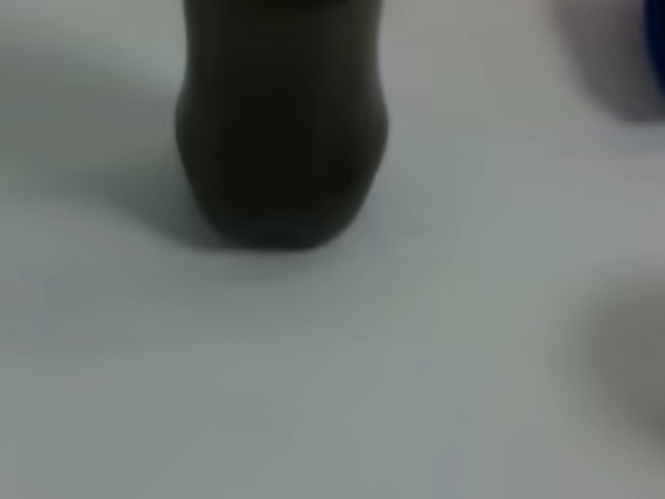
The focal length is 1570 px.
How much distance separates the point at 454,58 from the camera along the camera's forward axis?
52.2cm

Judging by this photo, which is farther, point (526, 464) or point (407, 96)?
point (407, 96)

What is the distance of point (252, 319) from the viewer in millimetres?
447

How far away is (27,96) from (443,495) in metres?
0.191

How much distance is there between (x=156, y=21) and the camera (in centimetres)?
52.7

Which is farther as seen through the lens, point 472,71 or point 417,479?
point 472,71

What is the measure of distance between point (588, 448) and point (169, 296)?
124 millimetres

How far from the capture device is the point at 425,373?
43.9 centimetres

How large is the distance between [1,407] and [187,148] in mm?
92

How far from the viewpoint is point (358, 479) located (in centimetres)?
41.5

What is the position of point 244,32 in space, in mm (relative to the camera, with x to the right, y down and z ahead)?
(-23, -56, 405)

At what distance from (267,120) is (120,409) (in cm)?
8.8

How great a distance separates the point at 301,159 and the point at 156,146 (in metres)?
0.069

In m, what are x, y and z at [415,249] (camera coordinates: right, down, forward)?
(0.024, 0.000, 0.468)

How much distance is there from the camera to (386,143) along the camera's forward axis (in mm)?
495

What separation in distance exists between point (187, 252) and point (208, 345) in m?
0.035

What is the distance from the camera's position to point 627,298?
1.510ft

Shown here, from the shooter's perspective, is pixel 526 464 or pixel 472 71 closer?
pixel 526 464

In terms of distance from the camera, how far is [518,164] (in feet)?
1.616

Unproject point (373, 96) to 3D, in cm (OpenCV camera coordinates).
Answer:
(1.2, -4.4, 45.1)

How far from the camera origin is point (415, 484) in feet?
1.362
